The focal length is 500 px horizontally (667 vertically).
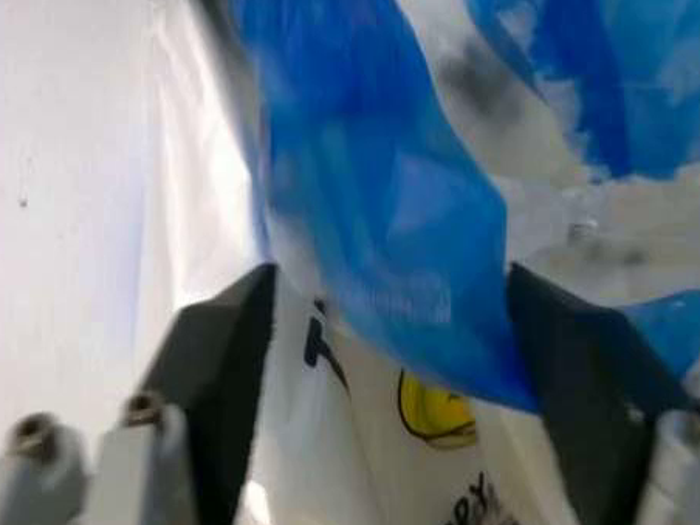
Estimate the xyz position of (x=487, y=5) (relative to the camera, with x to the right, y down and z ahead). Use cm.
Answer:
(6.3, -8.8, 23.7)

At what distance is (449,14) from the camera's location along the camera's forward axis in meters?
0.238

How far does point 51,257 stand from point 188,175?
7.9 cm

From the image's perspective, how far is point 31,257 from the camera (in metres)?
0.206

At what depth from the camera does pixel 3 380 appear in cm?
20.3

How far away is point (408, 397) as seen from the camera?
0.864 ft

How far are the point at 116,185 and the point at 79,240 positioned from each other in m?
0.023

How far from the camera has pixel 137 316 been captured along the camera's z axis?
8.77 inches

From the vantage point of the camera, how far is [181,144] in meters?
0.178

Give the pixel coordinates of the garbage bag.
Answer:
(369, 222)

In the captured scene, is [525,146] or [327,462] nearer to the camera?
[327,462]

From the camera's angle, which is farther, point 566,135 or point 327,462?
point 566,135

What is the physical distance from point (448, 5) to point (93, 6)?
0.504 feet

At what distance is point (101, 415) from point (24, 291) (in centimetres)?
5.0

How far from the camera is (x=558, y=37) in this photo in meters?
0.244

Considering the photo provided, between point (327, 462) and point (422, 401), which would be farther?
point (422, 401)

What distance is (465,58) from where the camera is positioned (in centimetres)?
24.2

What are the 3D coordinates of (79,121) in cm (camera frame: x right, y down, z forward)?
(-11.2, -4.4, 21.2)
